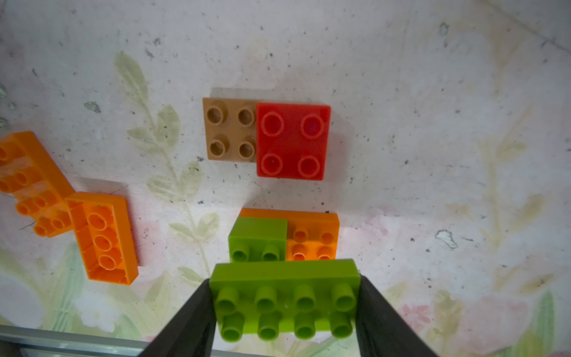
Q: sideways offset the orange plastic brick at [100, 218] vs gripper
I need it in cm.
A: left: 12.2 cm
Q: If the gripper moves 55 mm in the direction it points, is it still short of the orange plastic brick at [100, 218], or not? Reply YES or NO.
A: NO
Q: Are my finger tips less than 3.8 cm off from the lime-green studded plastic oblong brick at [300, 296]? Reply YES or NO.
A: YES
